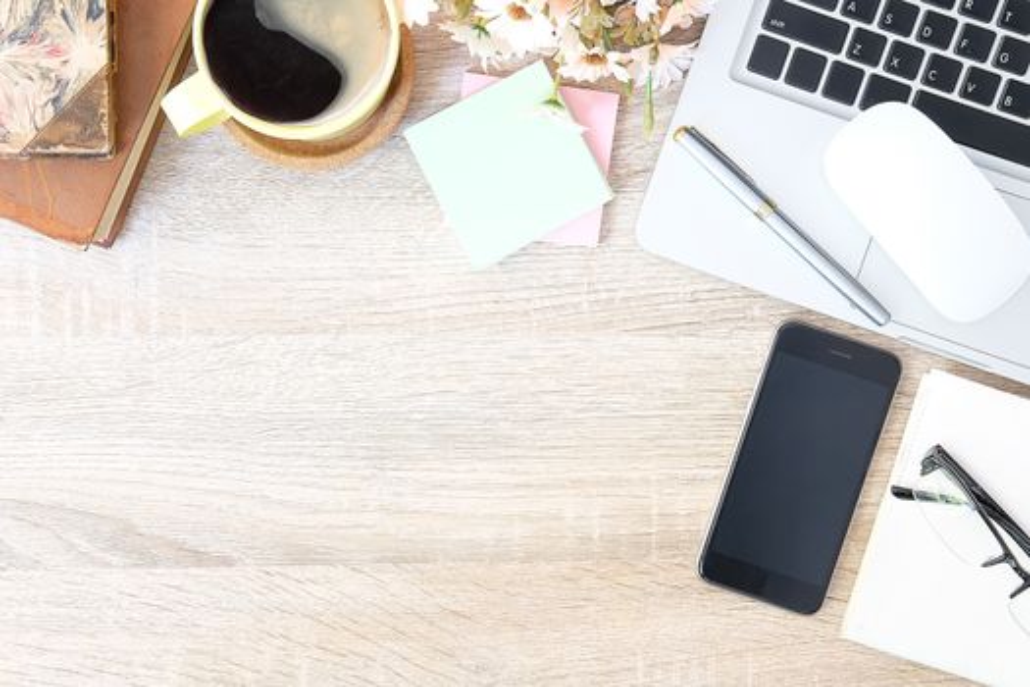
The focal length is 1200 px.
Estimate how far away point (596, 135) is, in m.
0.725
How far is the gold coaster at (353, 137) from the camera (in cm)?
69.2
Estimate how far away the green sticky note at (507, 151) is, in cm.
72.4
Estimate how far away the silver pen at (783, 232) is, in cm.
69.8
